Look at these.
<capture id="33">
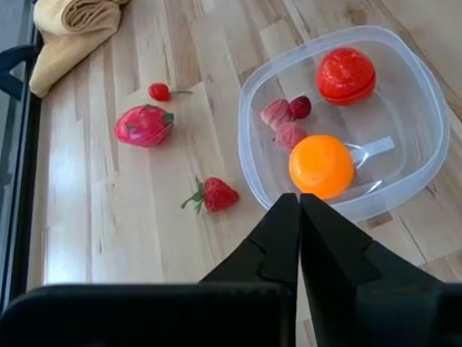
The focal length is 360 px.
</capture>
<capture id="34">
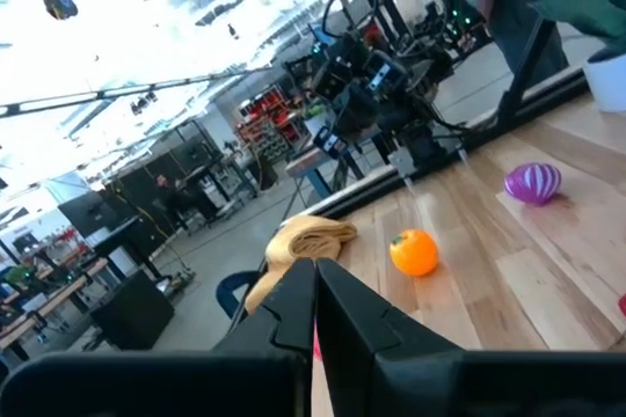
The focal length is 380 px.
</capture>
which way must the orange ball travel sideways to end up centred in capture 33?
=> left
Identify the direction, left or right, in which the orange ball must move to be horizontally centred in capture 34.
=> left
